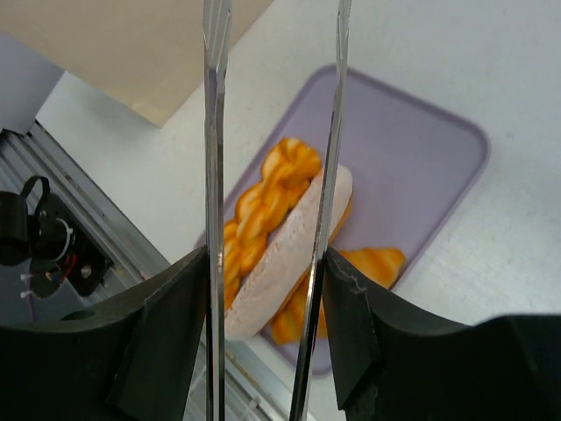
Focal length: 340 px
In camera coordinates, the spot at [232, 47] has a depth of 0.49 meters.
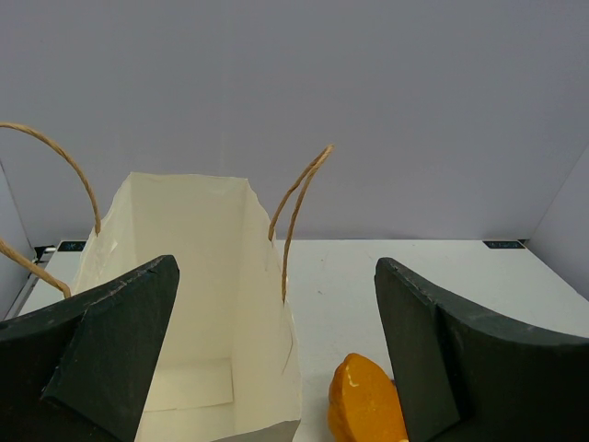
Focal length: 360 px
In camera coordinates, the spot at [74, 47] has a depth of 0.54 meters.
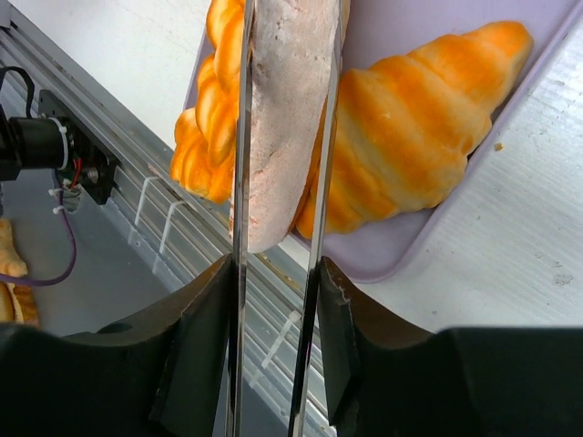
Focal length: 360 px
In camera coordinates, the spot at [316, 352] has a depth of 0.28 meters.
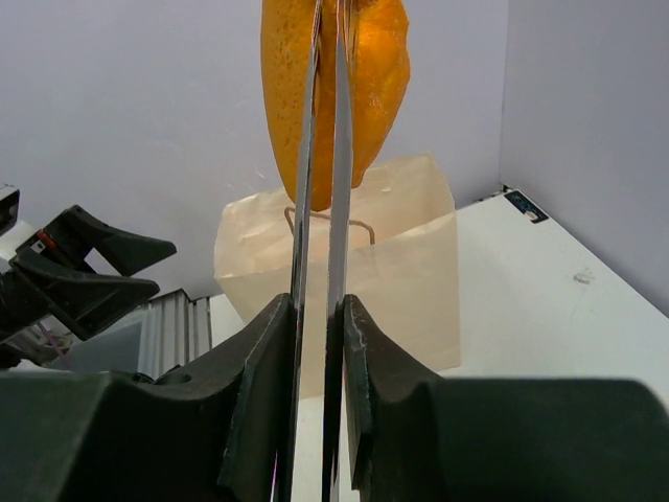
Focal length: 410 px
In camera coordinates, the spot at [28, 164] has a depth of 0.64 meters.
